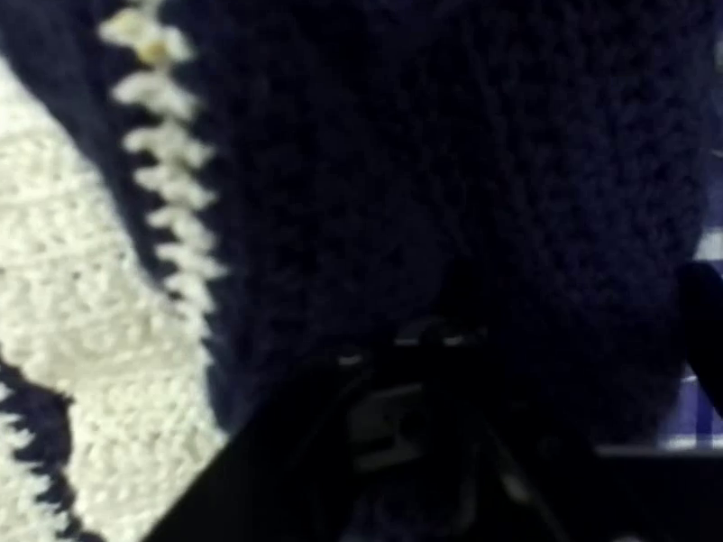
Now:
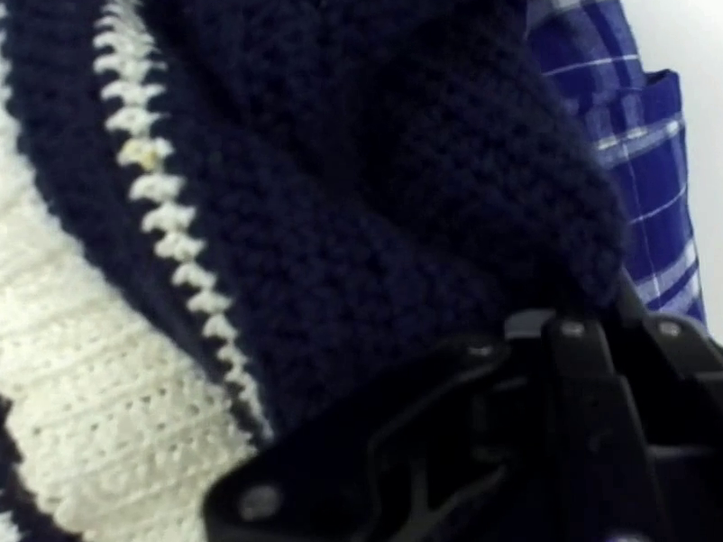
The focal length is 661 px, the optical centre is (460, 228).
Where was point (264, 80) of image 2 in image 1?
moved
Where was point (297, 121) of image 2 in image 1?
moved
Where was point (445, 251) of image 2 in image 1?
moved
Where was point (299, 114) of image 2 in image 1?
moved
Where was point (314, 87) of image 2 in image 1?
moved
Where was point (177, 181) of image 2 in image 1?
moved
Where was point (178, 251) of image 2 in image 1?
moved
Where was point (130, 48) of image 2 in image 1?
out of view
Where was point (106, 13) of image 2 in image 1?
out of view
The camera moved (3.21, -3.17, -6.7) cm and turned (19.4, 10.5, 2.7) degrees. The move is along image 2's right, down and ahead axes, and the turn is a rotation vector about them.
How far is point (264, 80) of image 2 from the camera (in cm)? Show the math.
Match in image 1: it moved, so can't triangulate
Depth by eye ≈ 13.6 cm
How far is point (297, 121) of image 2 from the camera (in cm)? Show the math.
Match in image 1: it moved, so can't triangulate
Depth by eye ≈ 13.9 cm
